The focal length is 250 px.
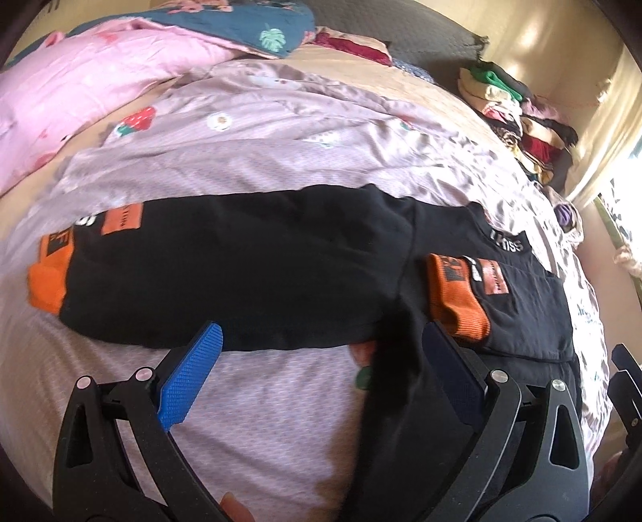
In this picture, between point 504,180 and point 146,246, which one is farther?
point 504,180

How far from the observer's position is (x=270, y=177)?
0.782 feet

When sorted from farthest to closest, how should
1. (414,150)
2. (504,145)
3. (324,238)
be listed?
(504,145) → (414,150) → (324,238)

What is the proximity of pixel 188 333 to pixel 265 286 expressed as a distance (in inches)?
2.50

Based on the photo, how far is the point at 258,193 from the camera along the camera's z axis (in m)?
0.214

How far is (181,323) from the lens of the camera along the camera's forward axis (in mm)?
141

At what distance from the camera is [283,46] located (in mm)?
621

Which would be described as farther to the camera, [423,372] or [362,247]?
[362,247]

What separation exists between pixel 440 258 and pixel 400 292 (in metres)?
0.067

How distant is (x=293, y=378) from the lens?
0.147 metres

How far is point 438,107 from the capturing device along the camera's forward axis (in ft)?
2.574

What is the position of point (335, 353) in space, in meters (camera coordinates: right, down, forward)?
(0.011, 0.068, 0.165)

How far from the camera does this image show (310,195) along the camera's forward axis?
0.701ft

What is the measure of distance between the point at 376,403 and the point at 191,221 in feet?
0.647

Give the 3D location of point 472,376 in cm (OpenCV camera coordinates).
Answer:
(5.2, 4.1, 6.5)

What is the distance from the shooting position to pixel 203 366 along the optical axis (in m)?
0.086

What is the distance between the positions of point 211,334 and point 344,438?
11.0 centimetres
